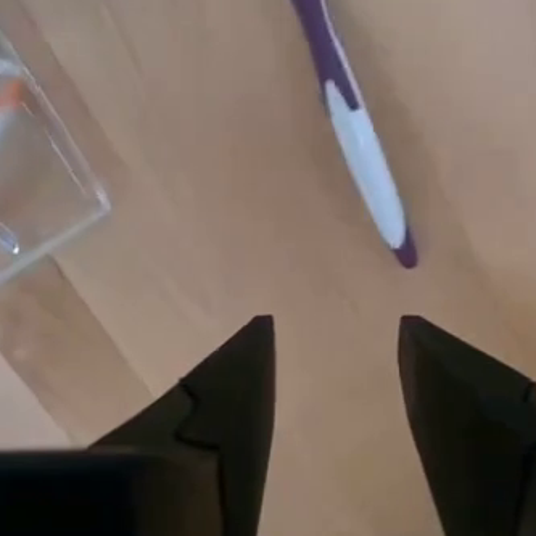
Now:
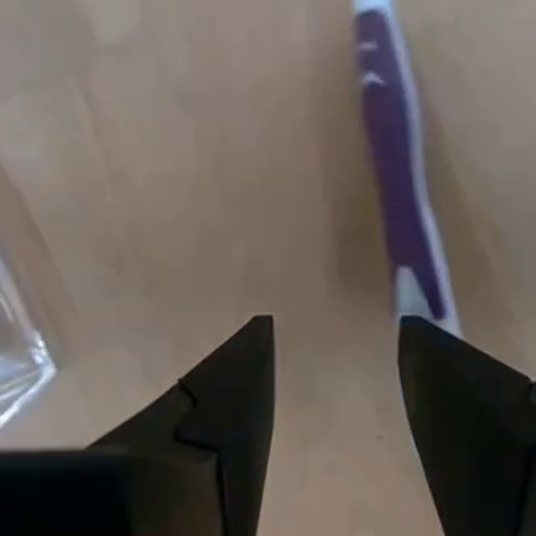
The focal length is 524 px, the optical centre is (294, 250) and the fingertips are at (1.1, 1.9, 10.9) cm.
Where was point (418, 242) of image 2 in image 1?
[334, 60]
